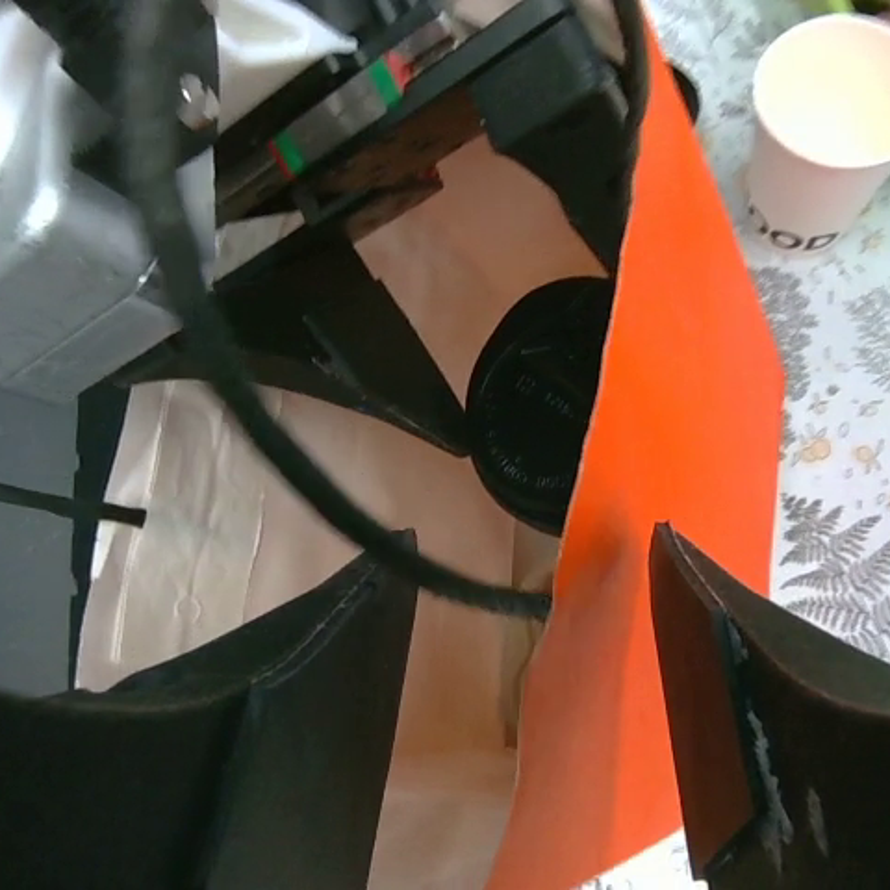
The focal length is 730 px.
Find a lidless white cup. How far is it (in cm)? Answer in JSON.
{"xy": [846, 88], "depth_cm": 38.3}
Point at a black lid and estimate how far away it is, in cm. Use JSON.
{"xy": [533, 384], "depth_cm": 24.0}
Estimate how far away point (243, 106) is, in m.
0.122
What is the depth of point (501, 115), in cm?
12.2
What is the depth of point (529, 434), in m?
0.236
